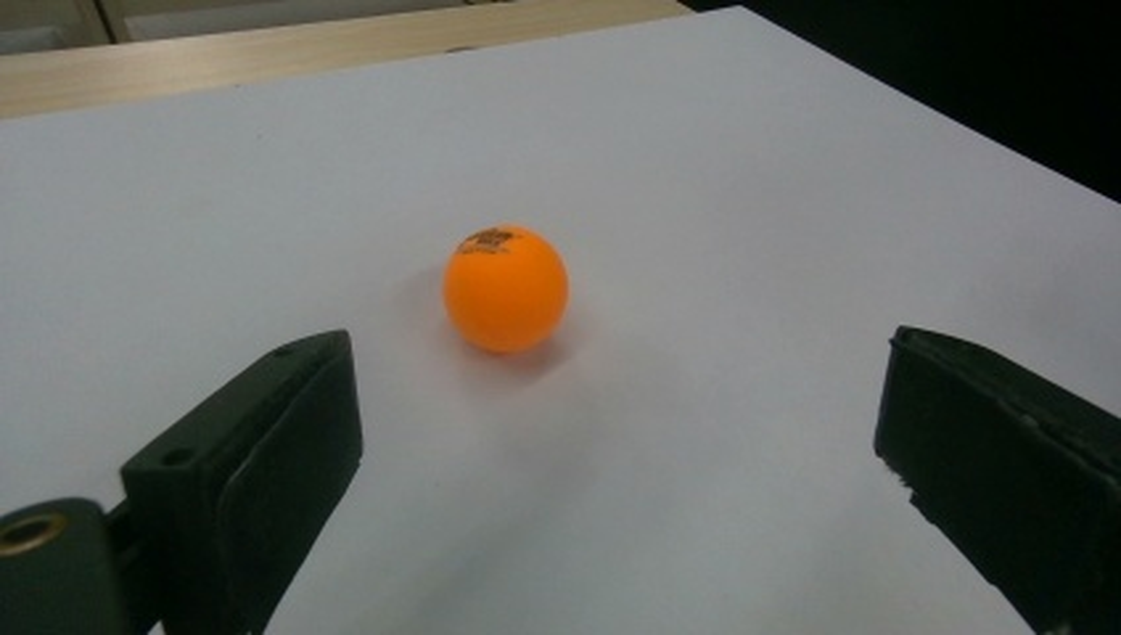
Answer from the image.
Judging by the image, how wide do you think the orange ball is?
A. 3.7 centimeters B. 14.6 centimeters C. 7.3 centimeters
A
How far back from the lens is the orange ball?
A. 16.8 centimeters B. 9.5 centimeters
A
